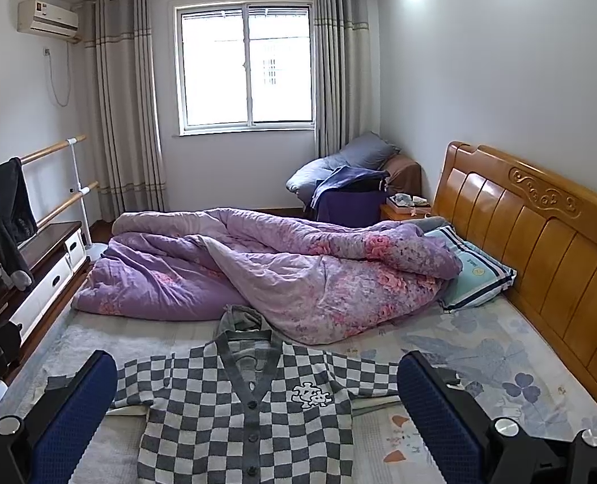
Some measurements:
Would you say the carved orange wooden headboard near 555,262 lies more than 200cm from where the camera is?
no

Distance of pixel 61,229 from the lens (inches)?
92.4in

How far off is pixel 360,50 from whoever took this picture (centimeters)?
312.2cm

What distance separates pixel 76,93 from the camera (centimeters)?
282.9cm

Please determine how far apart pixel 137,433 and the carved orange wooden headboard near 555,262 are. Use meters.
1.642m

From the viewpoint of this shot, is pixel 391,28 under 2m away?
no

